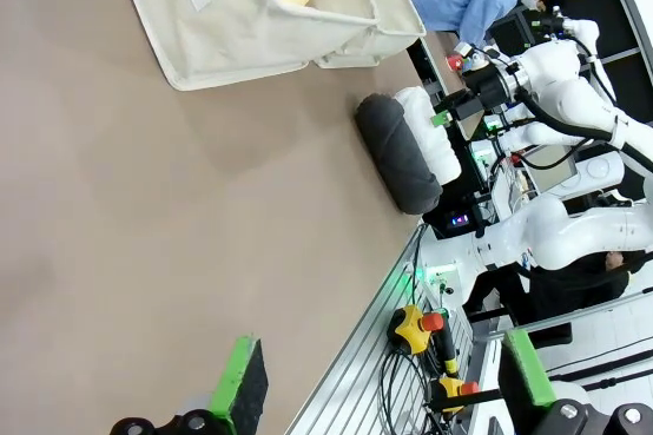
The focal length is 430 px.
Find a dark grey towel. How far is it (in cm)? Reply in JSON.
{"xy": [415, 189], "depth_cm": 69.3}
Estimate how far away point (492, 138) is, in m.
2.155
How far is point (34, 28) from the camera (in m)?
0.232
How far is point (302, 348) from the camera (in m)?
0.419
